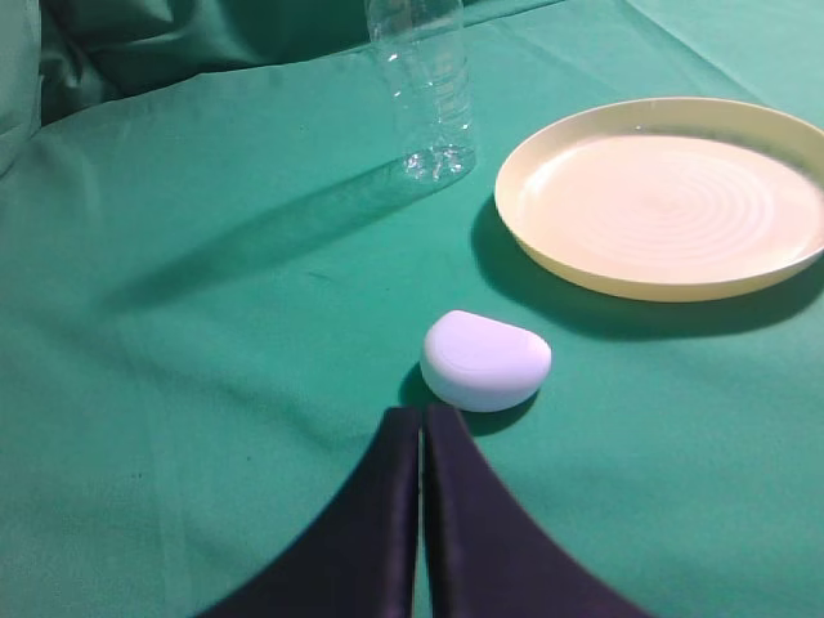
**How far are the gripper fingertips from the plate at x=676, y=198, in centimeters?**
29.9 centimeters.

